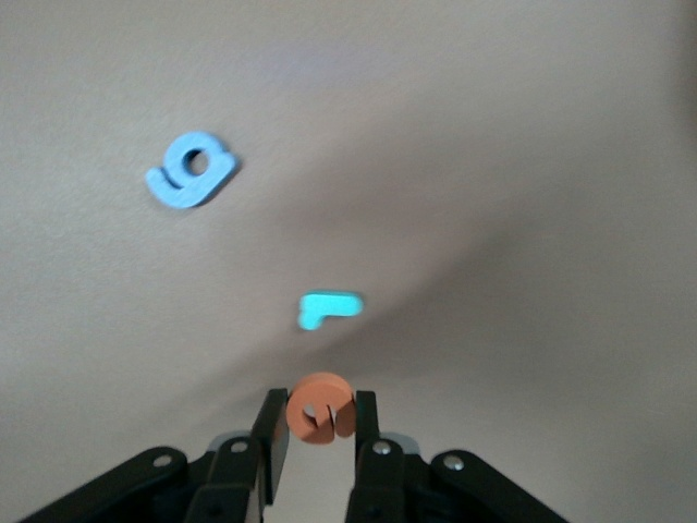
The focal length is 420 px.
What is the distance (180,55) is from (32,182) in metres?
0.081

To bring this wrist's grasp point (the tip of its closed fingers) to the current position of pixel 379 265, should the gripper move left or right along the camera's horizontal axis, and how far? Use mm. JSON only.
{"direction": "right", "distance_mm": 24}

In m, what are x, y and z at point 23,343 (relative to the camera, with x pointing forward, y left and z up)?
(0.185, 0.145, -0.036)

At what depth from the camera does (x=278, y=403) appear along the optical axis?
0.481 feet

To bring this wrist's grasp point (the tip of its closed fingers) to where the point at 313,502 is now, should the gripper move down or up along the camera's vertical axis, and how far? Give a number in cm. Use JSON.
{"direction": "down", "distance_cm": 6.2}

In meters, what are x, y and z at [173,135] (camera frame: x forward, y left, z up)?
(0.175, 0.074, 0.053)

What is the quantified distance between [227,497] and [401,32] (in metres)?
0.177

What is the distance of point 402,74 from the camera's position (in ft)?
0.587

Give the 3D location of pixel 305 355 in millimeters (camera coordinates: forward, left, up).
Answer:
(198, 22, -43)

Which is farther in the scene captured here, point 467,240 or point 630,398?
point 630,398

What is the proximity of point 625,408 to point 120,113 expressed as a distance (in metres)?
0.280

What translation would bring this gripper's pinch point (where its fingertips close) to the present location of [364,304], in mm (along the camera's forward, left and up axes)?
(32, -17, 41)

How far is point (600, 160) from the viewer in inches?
7.59

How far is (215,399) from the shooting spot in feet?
0.649

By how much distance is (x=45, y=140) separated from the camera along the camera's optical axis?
0.562 ft

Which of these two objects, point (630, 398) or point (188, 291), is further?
point (630, 398)

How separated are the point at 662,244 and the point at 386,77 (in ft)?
0.511

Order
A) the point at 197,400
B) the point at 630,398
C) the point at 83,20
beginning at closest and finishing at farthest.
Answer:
the point at 83,20 → the point at 197,400 → the point at 630,398

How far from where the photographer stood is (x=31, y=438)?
193 mm

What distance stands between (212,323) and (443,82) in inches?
5.80

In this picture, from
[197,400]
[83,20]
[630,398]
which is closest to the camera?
[83,20]

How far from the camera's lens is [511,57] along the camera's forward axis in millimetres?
181

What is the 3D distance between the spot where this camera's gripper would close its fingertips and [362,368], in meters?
0.042

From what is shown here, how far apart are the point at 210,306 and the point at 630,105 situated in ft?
0.691

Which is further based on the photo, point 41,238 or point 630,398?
point 630,398

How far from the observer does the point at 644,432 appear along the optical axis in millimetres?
223

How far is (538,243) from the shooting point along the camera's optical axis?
198 mm
